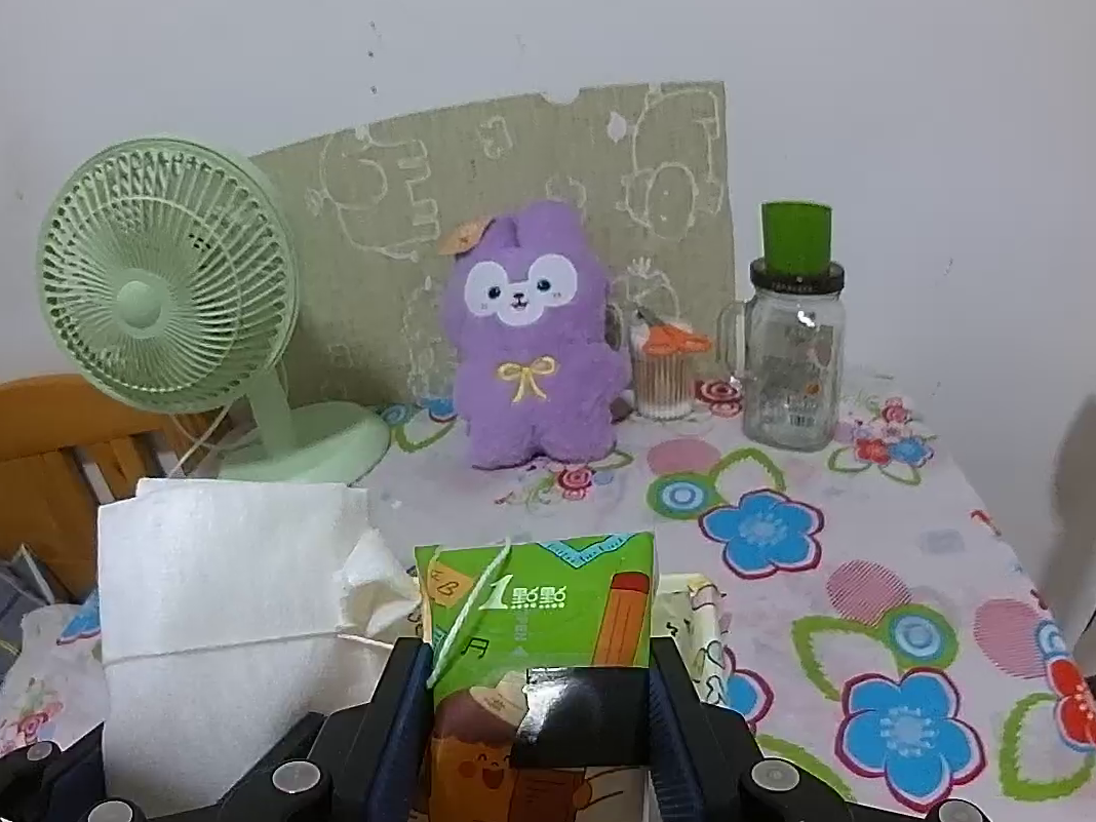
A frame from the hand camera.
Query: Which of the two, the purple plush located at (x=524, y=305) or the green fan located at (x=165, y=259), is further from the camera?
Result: It's the purple plush.
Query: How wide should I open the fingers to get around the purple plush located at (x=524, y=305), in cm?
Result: Just about 12.0 cm.
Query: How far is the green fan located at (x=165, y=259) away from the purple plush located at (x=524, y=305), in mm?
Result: roughly 267 mm
